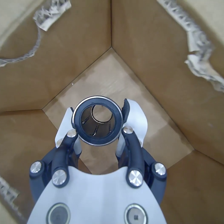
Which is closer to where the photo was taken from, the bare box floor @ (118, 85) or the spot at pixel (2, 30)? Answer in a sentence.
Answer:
The nearer to the camera, of the bare box floor @ (118, 85) and the spot at pixel (2, 30), is the spot at pixel (2, 30).
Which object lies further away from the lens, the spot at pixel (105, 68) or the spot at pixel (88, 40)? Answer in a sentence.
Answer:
Between the spot at pixel (105, 68) and the spot at pixel (88, 40), the more distant from the lens is the spot at pixel (105, 68).
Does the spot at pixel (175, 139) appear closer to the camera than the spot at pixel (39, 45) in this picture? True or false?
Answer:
false
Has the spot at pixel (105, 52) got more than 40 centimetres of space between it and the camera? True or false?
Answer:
false
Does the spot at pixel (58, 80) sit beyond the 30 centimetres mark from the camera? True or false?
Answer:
false
